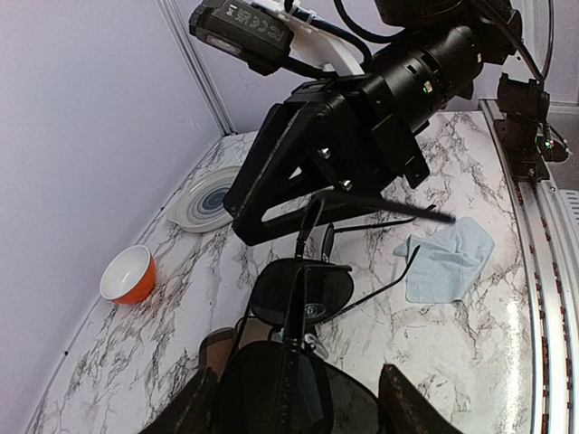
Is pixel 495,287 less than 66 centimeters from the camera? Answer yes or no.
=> Yes.
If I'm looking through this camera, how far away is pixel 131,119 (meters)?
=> 0.621 meters.
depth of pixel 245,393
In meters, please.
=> 0.085 meters.
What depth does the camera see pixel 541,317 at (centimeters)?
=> 25.7 centimeters.
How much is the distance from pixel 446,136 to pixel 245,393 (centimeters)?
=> 58.8 centimeters.
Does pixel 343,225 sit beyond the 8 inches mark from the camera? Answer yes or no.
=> Yes.
